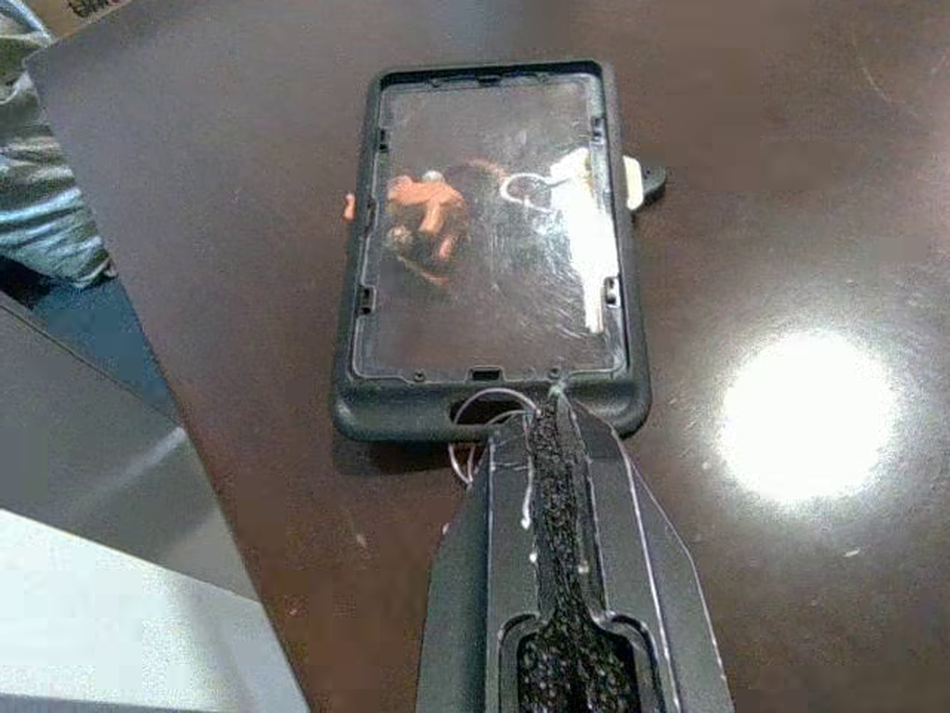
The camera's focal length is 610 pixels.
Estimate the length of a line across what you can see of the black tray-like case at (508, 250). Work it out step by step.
True size ~ 6.7 cm
Endpoints: (348, 256), (634, 246)
Apparent size = sqrt((634 - 348)**2 + (256 - 246)**2) = 286 px
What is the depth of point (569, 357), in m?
0.128
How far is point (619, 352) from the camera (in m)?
0.127
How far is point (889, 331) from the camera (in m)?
0.123
